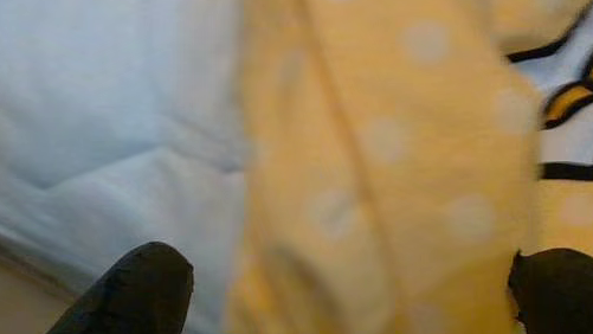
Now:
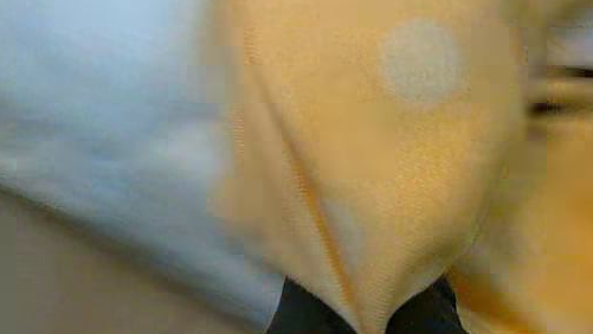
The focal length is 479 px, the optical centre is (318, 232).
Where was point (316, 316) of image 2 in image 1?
moved
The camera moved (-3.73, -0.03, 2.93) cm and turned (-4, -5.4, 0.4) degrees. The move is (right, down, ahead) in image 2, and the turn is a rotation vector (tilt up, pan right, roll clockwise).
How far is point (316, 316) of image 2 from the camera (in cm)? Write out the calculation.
In image 1: it moved, so can't triangulate
Estimated depth ≈ 6.4 cm
